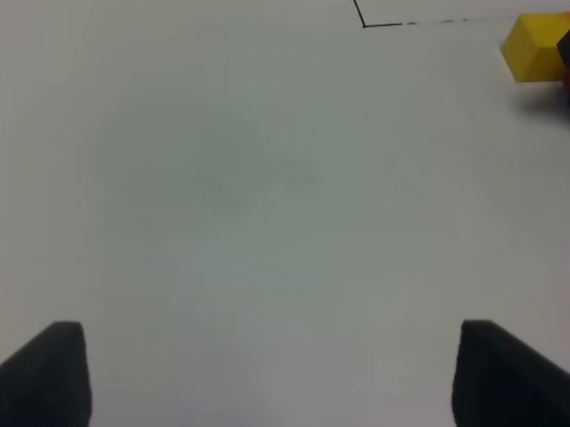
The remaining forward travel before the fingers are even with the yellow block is thirty-seven centimetres.
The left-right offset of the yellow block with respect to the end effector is twenty-one centimetres to the right.
